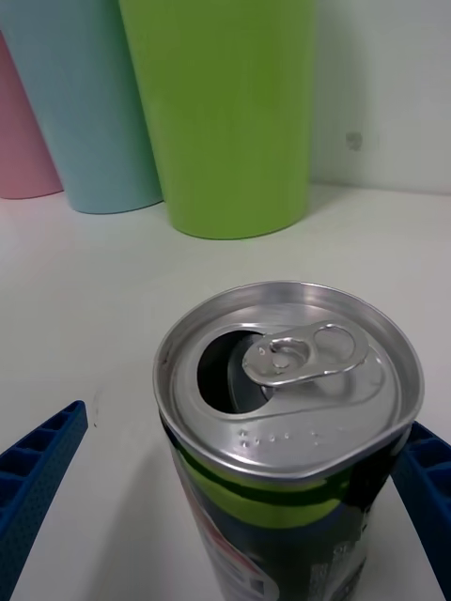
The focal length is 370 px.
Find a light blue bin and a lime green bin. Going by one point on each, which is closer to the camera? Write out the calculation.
Light blue bin: at (77, 73), depth ≈ 33.8 cm
Lime green bin: at (227, 109), depth ≈ 27.9 cm
Depths: 27.9 < 33.8
Answer: lime green bin
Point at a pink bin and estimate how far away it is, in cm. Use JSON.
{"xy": [25, 163], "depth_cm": 47.4}
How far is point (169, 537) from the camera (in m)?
0.143
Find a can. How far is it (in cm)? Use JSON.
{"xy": [282, 433], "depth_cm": 6.4}
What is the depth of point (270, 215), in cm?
33.5
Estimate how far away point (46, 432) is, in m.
0.117
